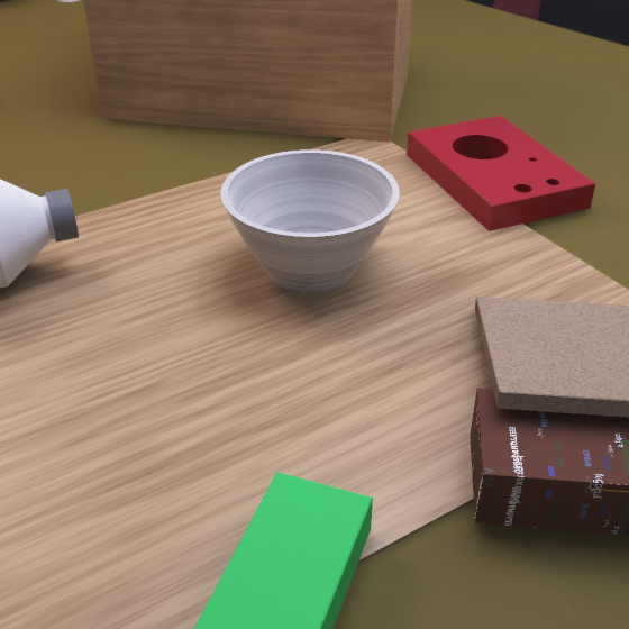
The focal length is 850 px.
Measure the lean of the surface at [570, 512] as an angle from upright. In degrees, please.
0
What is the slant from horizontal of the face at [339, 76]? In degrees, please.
90
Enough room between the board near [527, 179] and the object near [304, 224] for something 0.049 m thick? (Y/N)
Y
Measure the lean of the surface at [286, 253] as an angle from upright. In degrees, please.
23
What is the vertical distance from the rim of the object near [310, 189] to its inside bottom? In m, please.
0.052
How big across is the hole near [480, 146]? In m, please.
0.040
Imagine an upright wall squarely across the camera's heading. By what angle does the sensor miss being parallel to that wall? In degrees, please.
37
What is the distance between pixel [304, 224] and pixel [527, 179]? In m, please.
0.159
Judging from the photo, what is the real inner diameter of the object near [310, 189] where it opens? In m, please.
0.095
